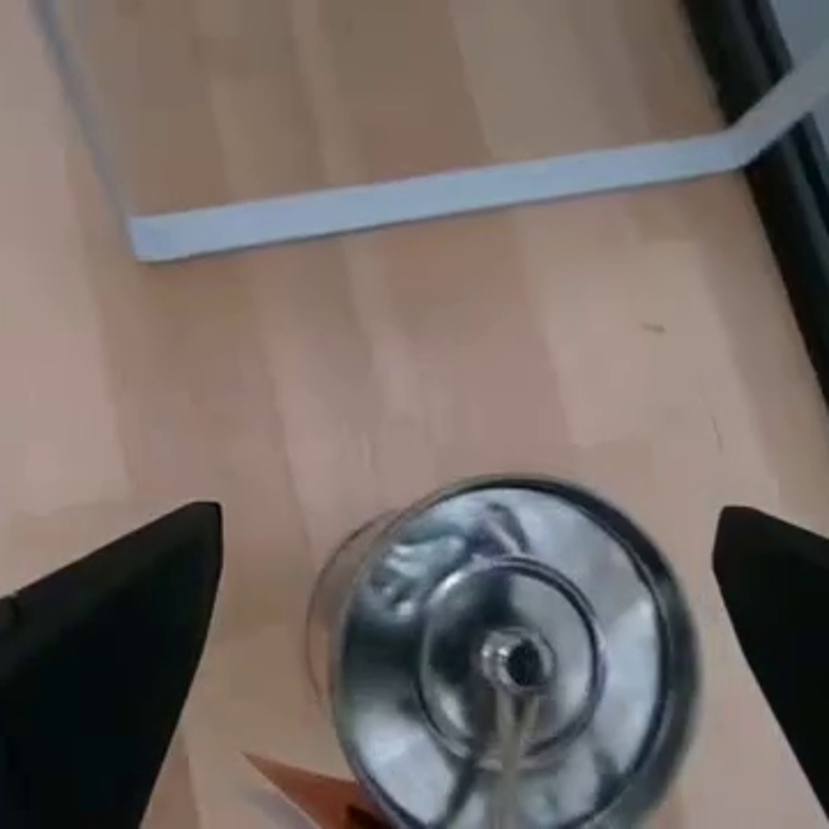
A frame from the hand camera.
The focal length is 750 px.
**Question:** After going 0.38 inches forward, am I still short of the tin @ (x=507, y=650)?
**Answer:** yes

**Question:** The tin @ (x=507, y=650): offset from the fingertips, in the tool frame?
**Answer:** right by 0.4 inches, down by 1.4 inches and forward by 0.9 inches

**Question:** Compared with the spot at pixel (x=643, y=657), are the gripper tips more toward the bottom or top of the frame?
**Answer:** top

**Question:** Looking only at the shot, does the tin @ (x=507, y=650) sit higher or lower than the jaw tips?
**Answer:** lower

